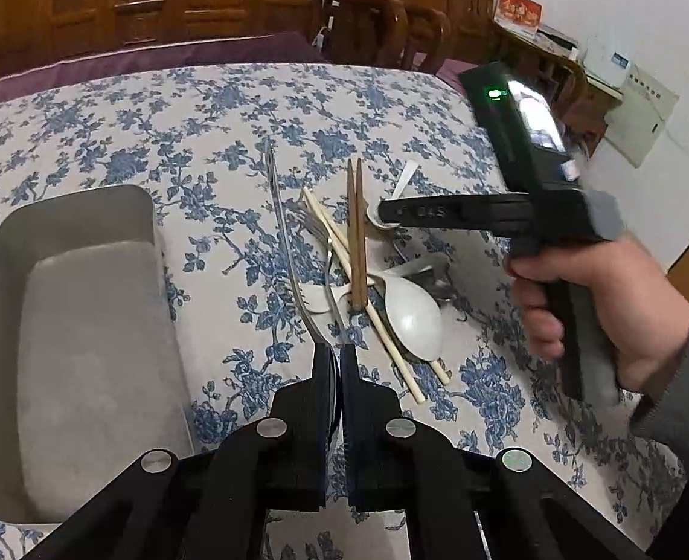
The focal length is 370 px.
Input: Check which of the large white spoon at (412,314) and the fork at (321,229) is farther from the camera. Answer in a sentence.
Output: As for the large white spoon at (412,314) and the fork at (321,229), the farther away is the fork.
Input: For this photo, is the metal tray at (94,345) or the long metal utensil at (283,226) closer to the camera? Answer in a sentence.
Output: In the depth comparison of the metal tray at (94,345) and the long metal utensil at (283,226), the closer one is the metal tray.
Input: Could you work out the distance between the fork at (321,229) and pixel (264,183)? Answer in a sentence.
Output: The fork at (321,229) and pixel (264,183) sit about 0.079 m from each other.
